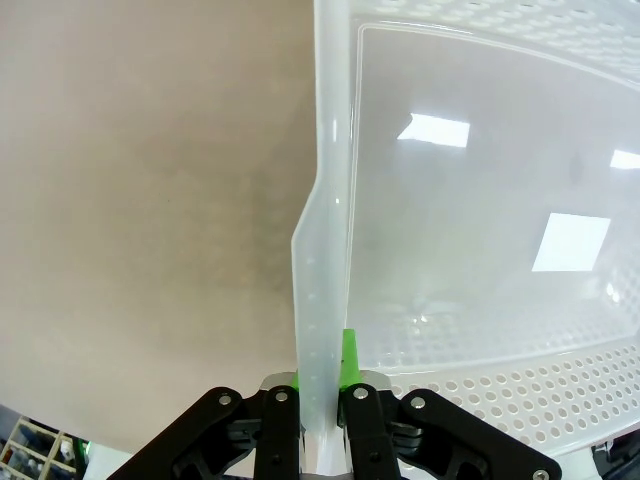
From where this photo was taken, how far away is the spot at (x=152, y=457)? Give it in inches. Round it. Number only.
Answer:
3
From where this photo was taken, how far away is the spot at (x=15, y=215)? Give it in inches. Round it. Number only.
Answer:
6
From where this photo was taken, how far away is the spot at (x=569, y=315)? Give it in inches. Round it. Number only.
Answer:
8
From where this photo was taken, how far away is the spot at (x=578, y=110)? Give it in inches. Round it. Number only.
Answer:
5
From where this photo was taken, how far away is the spot at (x=625, y=164)? Give it in inches. Round it. Number only.
Answer:
6
From where this photo was taken, how far away is the spot at (x=520, y=416)? Give it in inches. Round it. Number only.
Answer:
7
Compute the depth of the spot at (x=589, y=297) in camera coordinates. Give it in inches. Round it. Number only.
Answer:
7
Please determine how far apart the spot at (x=152, y=457) and the spot at (x=15, y=215) are. Give it in inches. Round it. Number only.
Answer:
7
